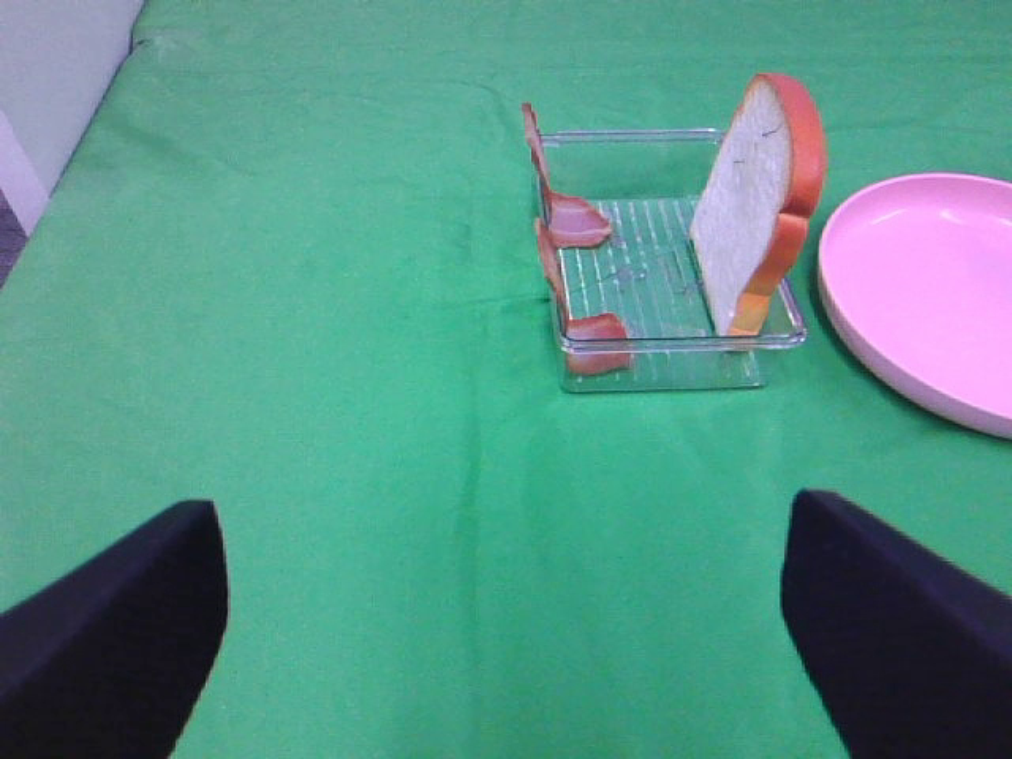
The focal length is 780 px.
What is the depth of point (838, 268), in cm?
49.4
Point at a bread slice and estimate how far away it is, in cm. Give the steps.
Location: (764, 188)
Opposite edges: (713, 319), (804, 85)
Apparent size = √((804 − 713)² + (319 − 85)²) = 251 px
Real size ≈ 13.9 cm
Depth = focal length × real size ÷ apparent size = 780 × 13.9 ÷ 251 = 43.2 cm
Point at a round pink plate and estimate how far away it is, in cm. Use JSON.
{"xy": [914, 252], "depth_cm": 51.7}
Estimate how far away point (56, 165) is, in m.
0.564
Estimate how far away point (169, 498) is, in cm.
39.4
